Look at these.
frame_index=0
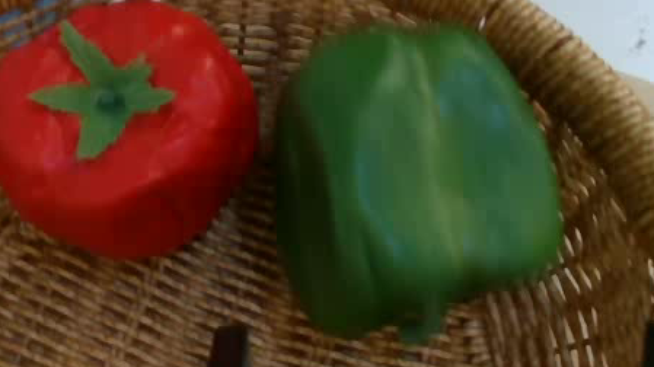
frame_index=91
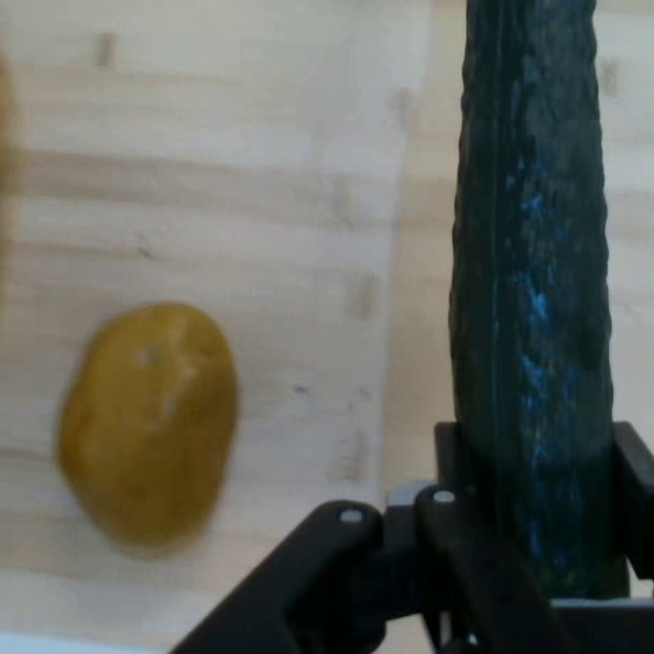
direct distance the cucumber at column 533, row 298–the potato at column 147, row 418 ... 18.1 cm
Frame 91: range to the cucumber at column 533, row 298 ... 15.8 cm
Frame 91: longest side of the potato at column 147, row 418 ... 9.1 cm
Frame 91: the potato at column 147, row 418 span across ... 6.3 cm
